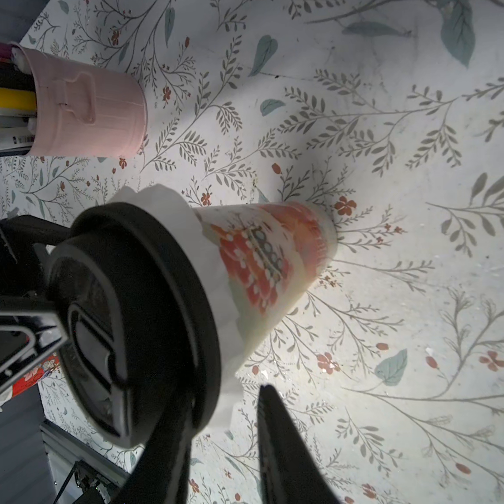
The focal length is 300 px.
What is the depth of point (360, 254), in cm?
22.7
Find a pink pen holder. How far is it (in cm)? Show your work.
Location: (90, 101)
Edge pixels: (36, 100), (145, 102)
Size in pixels = √((145 − 36)² + (102 − 100)²) = 109 px
Actual size ≈ 11.4 cm
Depth = focal length × actual size ÷ size in pixels = 300 × 11.4 ÷ 109 = 31.4 cm
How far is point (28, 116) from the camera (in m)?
0.268
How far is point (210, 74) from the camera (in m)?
0.285
